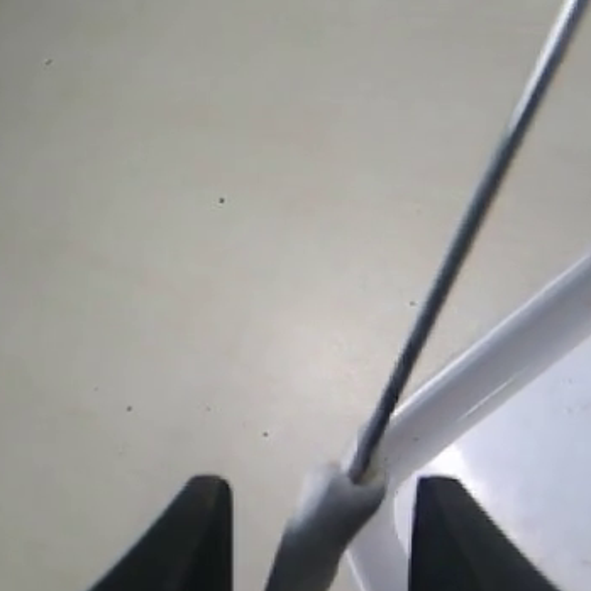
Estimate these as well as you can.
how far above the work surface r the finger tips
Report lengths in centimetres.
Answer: I'd estimate 13.4 centimeters.
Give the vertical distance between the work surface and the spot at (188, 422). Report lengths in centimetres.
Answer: It's 0.0 centimeters up.
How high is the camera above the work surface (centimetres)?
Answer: The camera is at 22.9 centimeters.
